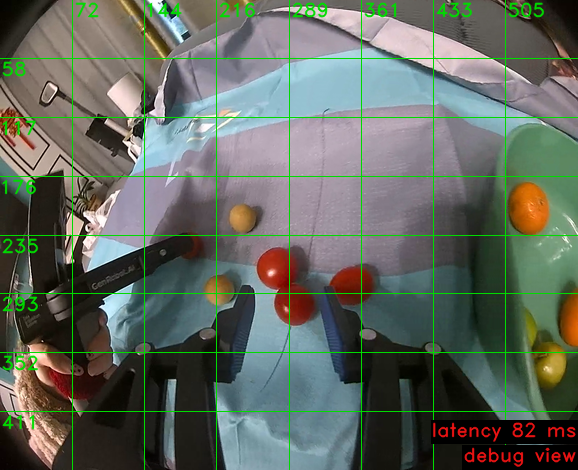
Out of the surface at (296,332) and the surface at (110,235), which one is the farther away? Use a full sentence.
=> Looking at the surface at (296,332) and the surface at (110,235), the one further back is the surface at (110,235).
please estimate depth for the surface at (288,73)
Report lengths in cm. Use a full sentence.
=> The surface at (288,73) appears at a camera distance of 34.8 centimeters.
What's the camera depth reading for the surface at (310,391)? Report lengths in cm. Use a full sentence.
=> Measured from the camera, the surface at (310,391) is 11.5 centimeters away.
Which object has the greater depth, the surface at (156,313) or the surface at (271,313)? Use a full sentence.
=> Checking the surface at (156,313) against the surface at (271,313), the farther from the camera turns out to be the surface at (156,313).
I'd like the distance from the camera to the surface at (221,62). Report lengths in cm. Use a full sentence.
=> The z-distance from the camera to the surface at (221,62) is 36.0 centimeters.
